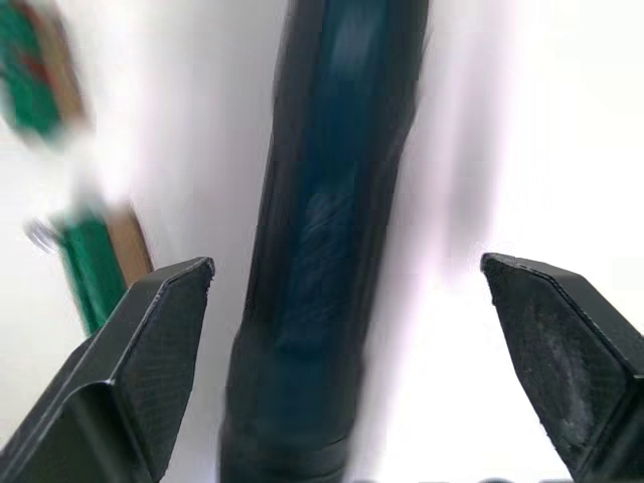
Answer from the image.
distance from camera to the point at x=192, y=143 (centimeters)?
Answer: Approximately 13.6 centimeters.
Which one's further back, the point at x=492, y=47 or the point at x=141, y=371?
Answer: It would be the point at x=492, y=47.
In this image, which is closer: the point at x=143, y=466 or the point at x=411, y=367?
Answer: The closer one is the point at x=143, y=466.
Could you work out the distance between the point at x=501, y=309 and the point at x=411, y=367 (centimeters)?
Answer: Estimated: 4.7 centimeters.
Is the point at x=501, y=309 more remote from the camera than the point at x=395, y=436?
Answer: Nope
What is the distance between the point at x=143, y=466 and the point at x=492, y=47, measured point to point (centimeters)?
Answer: Around 13.8 centimeters, point to point.
